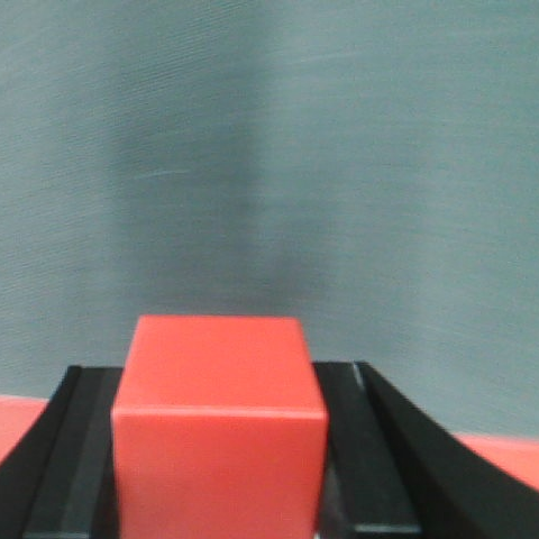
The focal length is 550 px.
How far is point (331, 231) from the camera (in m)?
0.213
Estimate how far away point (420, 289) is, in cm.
20.1
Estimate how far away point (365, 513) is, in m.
0.082
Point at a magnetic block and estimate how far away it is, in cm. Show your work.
Location: (219, 431)
Endpoints: (112, 427), (327, 427)
Span in pixels = 327 - 112 = 215 px
Real span ≈ 3.4 cm
Distance from the camera = focal length * real span / span in pixels = 550 * 3.4 / 215 = 8.7 cm
